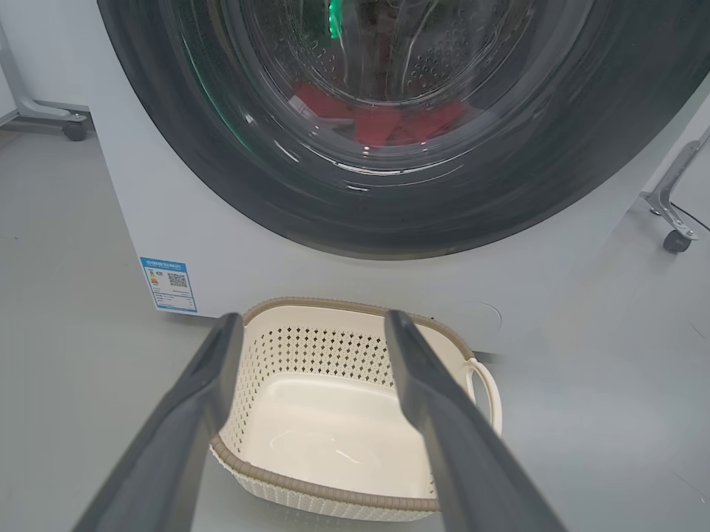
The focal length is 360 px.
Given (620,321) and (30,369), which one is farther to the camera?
(620,321)

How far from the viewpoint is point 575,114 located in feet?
0.985

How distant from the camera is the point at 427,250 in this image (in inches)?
14.14

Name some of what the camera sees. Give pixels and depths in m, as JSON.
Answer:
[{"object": "steel drum", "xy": [427, 66], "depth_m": 0.338}, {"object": "white front-loading washing machine", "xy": [219, 243], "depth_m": 0.417}]

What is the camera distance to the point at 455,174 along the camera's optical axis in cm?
35.4

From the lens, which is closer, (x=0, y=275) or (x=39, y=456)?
(x=39, y=456)

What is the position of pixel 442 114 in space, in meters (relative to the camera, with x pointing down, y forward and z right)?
(-0.143, 0.352, 0.083)

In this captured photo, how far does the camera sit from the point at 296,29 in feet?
1.028

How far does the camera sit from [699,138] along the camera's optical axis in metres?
0.899

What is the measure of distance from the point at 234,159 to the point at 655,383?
0.701 meters

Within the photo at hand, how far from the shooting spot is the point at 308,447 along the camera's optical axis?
1.424ft

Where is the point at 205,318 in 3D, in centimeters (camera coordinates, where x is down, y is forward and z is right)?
(8.2, 53.9, -22.7)

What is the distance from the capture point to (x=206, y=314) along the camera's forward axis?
0.511 m

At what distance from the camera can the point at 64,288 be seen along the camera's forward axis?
0.525m

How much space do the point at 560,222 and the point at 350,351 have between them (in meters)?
0.270

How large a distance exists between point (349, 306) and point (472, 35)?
293mm

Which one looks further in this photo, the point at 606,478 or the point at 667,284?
the point at 667,284

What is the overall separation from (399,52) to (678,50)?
0.653 feet
